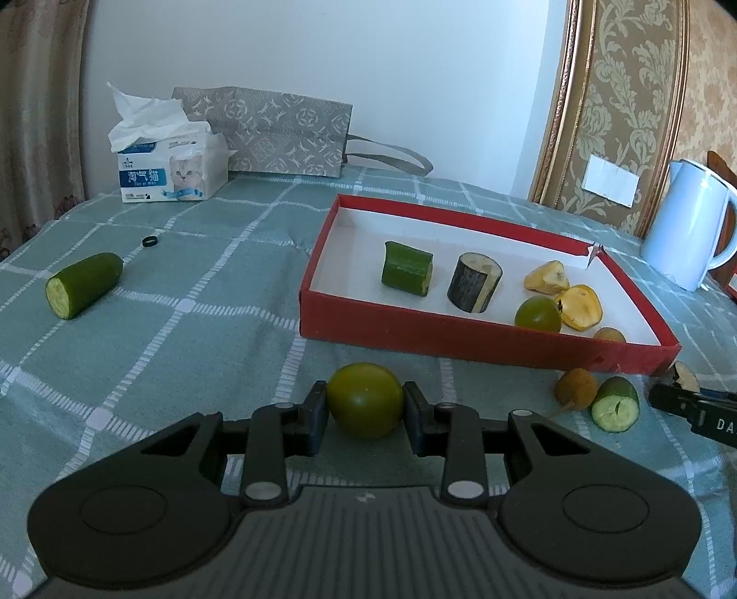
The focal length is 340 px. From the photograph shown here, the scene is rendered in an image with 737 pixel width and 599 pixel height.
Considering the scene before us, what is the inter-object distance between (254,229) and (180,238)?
7.6 centimetres

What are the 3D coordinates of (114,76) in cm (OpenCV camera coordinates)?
(-70.7, -64.9, 60.7)

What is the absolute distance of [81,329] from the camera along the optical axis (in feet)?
0.586

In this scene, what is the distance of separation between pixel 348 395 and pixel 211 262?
19.7cm

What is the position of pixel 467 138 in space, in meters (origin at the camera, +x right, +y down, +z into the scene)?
(0.242, -0.400, 0.724)

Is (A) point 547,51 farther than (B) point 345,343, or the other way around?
(A) point 547,51

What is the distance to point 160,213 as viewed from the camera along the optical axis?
0.338 metres

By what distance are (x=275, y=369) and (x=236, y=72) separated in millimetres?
795

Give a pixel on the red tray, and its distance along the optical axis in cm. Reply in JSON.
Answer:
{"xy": [483, 338], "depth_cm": 20.2}

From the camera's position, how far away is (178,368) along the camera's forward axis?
0.174 metres

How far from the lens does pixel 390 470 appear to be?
0.145m

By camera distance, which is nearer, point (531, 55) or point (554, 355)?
point (554, 355)

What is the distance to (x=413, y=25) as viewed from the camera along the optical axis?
579mm

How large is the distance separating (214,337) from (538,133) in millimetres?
783

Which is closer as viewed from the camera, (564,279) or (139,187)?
(564,279)

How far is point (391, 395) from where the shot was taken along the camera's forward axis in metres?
0.132

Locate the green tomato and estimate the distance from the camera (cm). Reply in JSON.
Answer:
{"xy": [538, 314], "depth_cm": 22.1}

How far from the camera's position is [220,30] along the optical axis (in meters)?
0.577

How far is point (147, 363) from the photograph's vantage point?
6.75 inches
